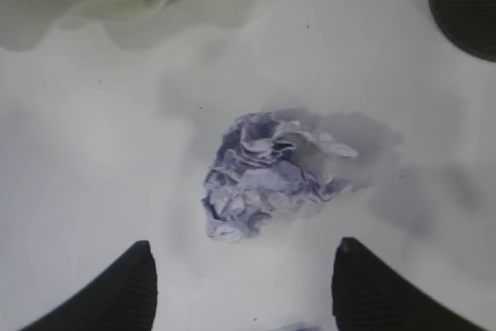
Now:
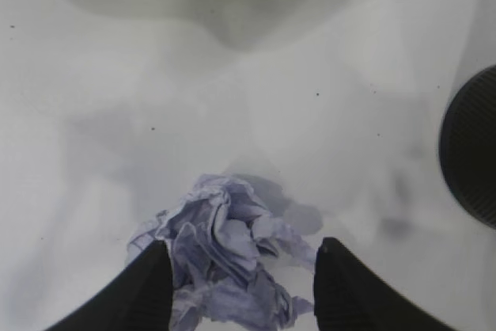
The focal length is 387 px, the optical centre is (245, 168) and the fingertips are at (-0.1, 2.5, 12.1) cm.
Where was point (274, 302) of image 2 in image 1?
[300, 176]
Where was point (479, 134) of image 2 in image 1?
out of view
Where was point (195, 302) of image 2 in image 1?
[239, 191]
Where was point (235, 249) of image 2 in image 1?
[258, 149]
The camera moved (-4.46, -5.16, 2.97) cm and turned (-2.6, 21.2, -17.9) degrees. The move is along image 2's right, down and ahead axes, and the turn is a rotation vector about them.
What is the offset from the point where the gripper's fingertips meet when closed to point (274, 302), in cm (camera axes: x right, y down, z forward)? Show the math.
Match in image 1: (300, 176)
Lens distortion: small
With the camera's turn undone = (300, 176) rotated by (2.6, -21.2, 17.9) degrees = (155, 153)
Disparity in y = 153 - 302 = -149 px
Pixels from centre = 153 - 168 = -15 px
Depth = (focal length * move down - pixels from centre * move ahead) / disparity = (387 * (-5.16) - (-15) * 2.97) / (-149) = (-1996.92 - (-44.55)) / (-149) = -1952.37 / (-149) = 13.1 cm
Right of the camera = (x - centre x) * depth / focal length = (274 - 245) * 13.1 / 387 = 1.0 cm
Down from the camera = (y - centre y) * depth / focal length = (302 - 168) * 13.1 / 387 = 4.5 cm
Offset = (right, down, depth) - fingertips = (1.0, 4.5, 13.1) - (-0.1, 2.5, 12.1) = (1.1, 2.0, 1.0) cm
Between the fingers? no
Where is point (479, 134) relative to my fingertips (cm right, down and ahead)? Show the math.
Match in image 1: out of view, so can't triangulate
Depth ≈ 17.1 cm
Right of the camera = (x - centre x) * depth / focal length = (479 - 245) * 17.1 / 387 = 10.3 cm
Down from the camera = (y - centre y) * depth / focal length = (134 - 168) * 17.1 / 387 = -1.5 cm
Offset = (right, down, depth) - fingertips = (10.3, -1.5, 17.1) - (-0.1, 2.5, 12.1) = (10.4, -4.0, 5.0) cm
Between the fingers? no
